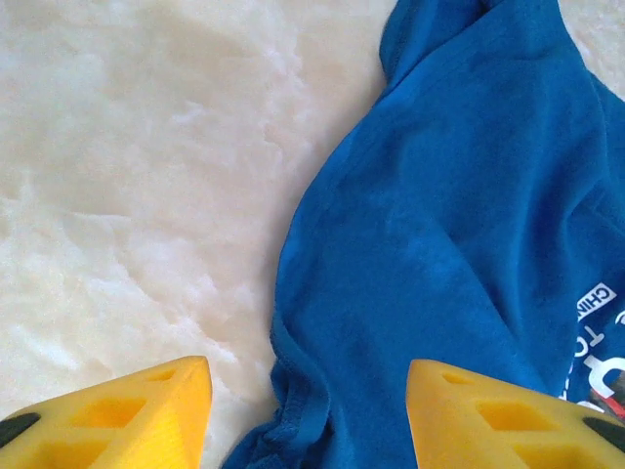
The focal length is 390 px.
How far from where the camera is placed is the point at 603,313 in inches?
10.14

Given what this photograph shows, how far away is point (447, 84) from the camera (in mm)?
244

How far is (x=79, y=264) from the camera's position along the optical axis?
0.540ft

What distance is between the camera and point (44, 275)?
159mm

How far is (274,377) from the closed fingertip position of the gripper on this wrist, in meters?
0.099

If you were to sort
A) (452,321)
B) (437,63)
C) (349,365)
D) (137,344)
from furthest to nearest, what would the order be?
(437,63)
(452,321)
(349,365)
(137,344)

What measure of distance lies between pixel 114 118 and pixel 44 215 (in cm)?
5.3

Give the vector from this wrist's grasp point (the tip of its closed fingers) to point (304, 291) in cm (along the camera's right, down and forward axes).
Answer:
(-0.2, -0.7, 9.9)

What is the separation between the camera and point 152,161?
0.593 feet

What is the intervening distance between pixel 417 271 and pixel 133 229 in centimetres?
14.9

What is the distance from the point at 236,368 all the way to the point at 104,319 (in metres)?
0.063

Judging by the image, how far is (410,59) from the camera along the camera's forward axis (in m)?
0.234

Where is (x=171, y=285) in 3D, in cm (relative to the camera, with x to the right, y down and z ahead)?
(-6.2, 2.2, 17.7)

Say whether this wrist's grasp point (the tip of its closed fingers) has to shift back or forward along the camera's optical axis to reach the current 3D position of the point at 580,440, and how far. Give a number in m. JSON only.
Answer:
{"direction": "back", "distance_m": 0.035}

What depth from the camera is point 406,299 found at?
21.1 centimetres

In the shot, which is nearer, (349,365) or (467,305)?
(349,365)

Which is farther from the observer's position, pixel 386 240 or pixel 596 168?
pixel 596 168

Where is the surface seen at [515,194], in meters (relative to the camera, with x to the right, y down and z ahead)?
(0.134, -0.027, 0.245)

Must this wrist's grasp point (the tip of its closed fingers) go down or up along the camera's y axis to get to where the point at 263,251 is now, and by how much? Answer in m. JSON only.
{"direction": "up", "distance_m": 0.027}

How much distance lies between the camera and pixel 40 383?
0.506 feet

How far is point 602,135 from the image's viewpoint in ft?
0.849

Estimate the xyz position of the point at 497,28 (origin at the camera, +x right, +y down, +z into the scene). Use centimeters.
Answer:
(13.1, -14.3, 26.0)

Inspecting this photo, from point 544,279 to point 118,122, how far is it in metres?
0.266

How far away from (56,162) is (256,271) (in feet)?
0.332

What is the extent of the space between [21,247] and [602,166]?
1.101 feet

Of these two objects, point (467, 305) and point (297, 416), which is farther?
point (467, 305)

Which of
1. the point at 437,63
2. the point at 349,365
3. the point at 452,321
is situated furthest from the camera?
the point at 437,63
